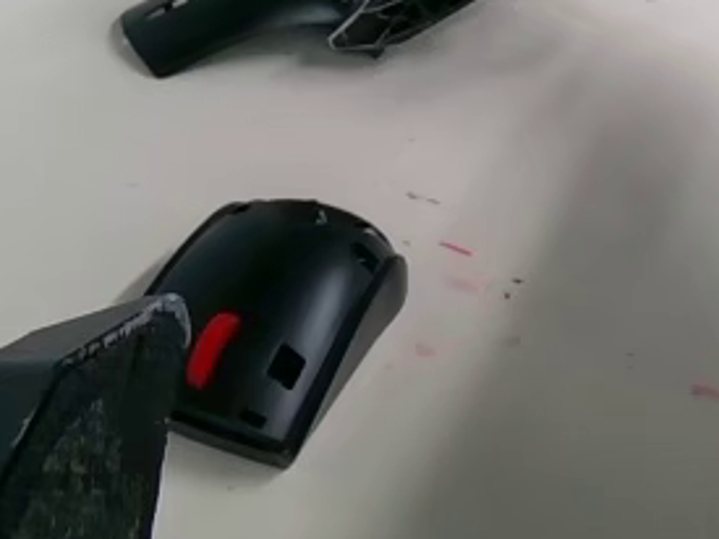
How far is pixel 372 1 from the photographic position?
16.57 inches

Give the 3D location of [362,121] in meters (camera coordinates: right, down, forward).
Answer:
(0.002, -0.057, 0.399)

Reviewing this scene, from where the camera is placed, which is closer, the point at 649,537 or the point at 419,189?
the point at 649,537

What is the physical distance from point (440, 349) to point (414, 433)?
0.112 ft

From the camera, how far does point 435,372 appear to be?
29.4 cm

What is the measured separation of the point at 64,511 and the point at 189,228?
26.2cm

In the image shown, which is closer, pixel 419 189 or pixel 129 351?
pixel 129 351

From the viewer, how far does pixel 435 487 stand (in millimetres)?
261

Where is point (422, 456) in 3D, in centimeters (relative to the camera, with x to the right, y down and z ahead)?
(1.7, 4.8, 26.9)

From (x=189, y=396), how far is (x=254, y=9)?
0.707ft

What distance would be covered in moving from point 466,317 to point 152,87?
16.2 cm

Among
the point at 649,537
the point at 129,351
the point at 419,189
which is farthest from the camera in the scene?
the point at 419,189

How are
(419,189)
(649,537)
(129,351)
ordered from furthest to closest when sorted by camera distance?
(419,189) > (649,537) > (129,351)

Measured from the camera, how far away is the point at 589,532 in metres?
0.255

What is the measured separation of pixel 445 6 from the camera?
1.402 feet

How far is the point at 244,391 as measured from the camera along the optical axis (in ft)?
0.833

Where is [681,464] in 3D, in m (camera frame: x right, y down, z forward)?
(0.087, 0.053, 0.276)

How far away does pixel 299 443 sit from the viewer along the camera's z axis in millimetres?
257

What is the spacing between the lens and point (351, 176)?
368 millimetres

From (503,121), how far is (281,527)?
0.720 feet

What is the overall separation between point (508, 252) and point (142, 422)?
0.860 feet

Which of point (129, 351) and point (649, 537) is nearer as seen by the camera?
point (129, 351)

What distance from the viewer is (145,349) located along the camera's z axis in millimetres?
89
